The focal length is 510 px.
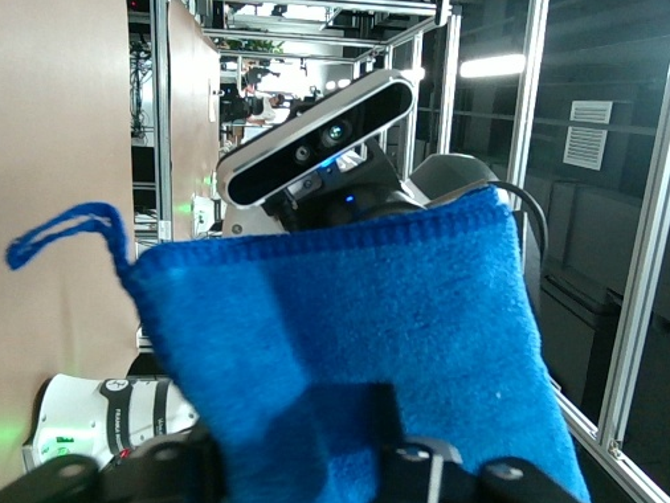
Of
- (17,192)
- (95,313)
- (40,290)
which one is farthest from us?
(95,313)

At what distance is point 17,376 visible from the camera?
76.8cm

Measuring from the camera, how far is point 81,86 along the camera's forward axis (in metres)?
1.020

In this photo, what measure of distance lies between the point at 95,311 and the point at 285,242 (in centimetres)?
113.1

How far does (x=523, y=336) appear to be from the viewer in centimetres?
13.4

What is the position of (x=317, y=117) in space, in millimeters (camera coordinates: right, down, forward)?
(-7, -54, 205)

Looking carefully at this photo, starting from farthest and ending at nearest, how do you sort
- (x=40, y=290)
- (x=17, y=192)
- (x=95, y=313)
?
(x=95, y=313) > (x=40, y=290) > (x=17, y=192)

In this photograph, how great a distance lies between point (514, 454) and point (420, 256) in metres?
0.060

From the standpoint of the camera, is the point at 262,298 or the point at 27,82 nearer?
the point at 262,298

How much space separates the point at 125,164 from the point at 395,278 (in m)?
1.377

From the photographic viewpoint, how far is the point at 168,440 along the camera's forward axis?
0.125 meters

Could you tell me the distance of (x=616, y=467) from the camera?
1.028 m

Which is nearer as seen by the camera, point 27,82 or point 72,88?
point 27,82

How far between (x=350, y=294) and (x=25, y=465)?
0.865 m

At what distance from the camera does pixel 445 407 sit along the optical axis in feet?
0.432

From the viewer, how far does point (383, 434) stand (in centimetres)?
12.9

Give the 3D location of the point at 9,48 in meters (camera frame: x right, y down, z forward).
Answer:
(-0.467, -0.292, 0.724)

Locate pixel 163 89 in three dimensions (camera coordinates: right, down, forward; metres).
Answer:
(-0.657, -0.622, 1.945)

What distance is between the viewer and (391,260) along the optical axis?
0.125 metres

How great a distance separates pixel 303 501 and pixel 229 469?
19 millimetres

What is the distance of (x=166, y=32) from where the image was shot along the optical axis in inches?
74.50

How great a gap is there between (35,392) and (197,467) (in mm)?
852

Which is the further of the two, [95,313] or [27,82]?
[95,313]
